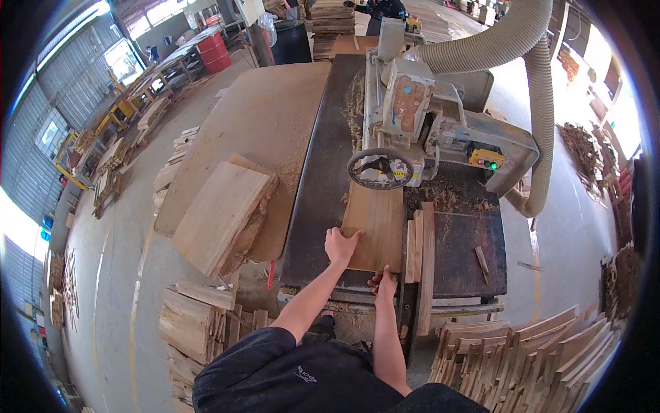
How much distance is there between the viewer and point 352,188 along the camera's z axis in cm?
78.4

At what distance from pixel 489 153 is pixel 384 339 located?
742mm

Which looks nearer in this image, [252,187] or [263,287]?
[252,187]

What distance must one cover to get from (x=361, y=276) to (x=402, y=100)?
56.2 centimetres

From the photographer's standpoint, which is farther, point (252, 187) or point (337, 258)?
point (252, 187)

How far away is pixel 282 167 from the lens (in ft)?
3.031

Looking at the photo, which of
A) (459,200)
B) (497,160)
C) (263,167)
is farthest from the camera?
(263,167)

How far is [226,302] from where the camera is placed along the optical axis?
1103 mm

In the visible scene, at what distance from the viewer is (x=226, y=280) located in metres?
1.438

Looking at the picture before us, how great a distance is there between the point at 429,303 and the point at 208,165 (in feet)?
3.851

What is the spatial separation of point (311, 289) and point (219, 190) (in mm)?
607

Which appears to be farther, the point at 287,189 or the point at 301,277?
the point at 287,189

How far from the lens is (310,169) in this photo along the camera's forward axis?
34.96 inches

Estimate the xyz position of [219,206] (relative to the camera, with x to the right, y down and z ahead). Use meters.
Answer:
(-0.438, -0.001, 0.797)

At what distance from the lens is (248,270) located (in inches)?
60.28

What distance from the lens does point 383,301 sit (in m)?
0.544

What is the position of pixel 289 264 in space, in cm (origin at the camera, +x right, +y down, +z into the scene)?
(-13.1, 20.4, 72.6)

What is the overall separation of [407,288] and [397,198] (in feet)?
1.061

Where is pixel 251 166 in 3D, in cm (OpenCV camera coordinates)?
(-34.1, -18.8, 91.6)

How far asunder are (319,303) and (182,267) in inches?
68.96

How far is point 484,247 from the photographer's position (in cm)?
65.3

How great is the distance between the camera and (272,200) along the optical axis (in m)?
0.848

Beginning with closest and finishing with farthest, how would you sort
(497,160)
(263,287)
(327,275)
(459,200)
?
(327,275) → (497,160) → (459,200) → (263,287)
